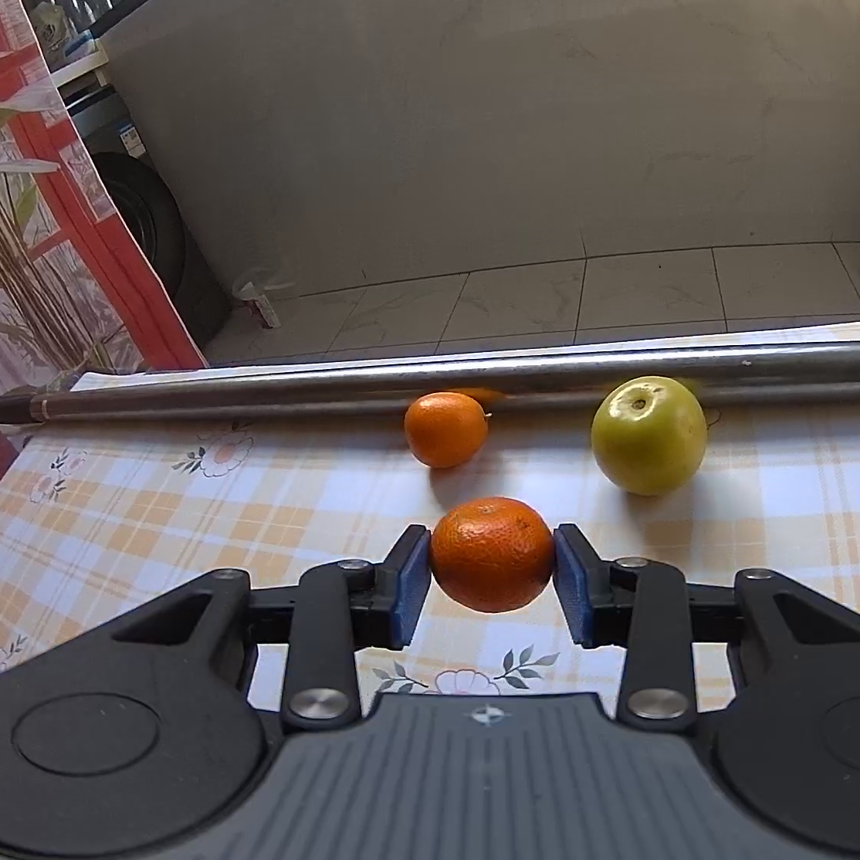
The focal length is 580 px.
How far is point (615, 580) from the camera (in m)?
0.100
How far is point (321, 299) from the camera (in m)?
1.558
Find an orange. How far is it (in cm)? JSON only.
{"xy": [489, 546], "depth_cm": 12.2}
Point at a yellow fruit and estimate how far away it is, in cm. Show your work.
Location: (648, 431)
Edges: (649, 377), (649, 495)
Size in the image = 495 - 377 = 118 px
Real size ≈ 4.7 cm
Distance from the camera = focal length * real size / size in the image = 580 * 4.7 / 118 = 23.1 cm
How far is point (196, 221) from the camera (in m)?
1.477
